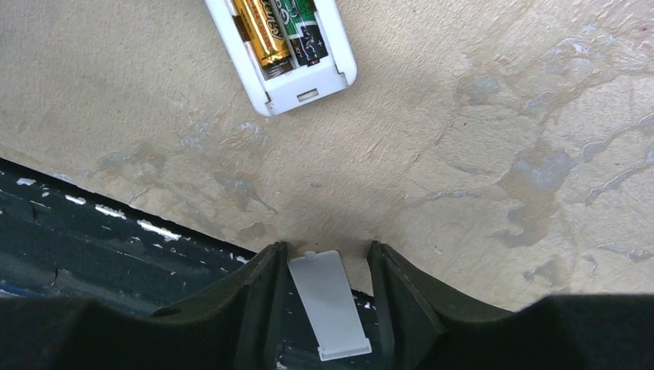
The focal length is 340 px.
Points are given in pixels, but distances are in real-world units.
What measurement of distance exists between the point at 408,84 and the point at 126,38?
104 mm

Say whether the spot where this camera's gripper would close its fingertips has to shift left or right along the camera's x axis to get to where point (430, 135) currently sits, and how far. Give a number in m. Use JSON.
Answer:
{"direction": "right", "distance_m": 0.040}

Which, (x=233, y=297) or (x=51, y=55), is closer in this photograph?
(x=233, y=297)

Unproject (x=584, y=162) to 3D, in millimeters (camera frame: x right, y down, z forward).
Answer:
(102, -11, 135)

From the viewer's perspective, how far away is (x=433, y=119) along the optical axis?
5.10 inches

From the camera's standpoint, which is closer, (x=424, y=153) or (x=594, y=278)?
(x=424, y=153)

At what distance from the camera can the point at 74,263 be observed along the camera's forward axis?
0.508 feet

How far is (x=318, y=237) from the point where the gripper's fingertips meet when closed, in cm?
0.8

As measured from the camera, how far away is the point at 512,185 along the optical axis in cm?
14.0

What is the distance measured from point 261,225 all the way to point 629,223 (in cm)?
16.3

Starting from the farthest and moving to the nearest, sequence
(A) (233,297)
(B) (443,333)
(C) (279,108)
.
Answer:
1. (C) (279,108)
2. (A) (233,297)
3. (B) (443,333)

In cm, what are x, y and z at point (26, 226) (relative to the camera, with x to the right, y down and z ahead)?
(-13.7, 1.6, 14.8)

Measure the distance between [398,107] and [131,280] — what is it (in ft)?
0.477

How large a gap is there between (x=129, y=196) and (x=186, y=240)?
3.1cm

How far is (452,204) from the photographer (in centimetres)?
14.4

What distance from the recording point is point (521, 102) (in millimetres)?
126

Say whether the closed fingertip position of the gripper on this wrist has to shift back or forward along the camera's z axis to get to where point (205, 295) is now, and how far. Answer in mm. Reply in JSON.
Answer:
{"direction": "back", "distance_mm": 59}

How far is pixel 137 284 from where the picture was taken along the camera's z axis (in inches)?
6.27

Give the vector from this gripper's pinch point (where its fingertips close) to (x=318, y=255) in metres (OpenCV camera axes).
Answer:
(-0.005, 0.004, 0.006)

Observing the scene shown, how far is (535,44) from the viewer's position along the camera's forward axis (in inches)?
4.65

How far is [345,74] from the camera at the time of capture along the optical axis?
10.5cm

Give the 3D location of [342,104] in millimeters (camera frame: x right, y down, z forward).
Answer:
(4, -33, 128)

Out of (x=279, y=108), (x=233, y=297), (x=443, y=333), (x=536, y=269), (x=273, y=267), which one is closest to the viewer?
(x=443, y=333)

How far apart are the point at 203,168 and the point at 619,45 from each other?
163mm

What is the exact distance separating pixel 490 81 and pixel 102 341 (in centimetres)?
13.3

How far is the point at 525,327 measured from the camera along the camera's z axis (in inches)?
1.66
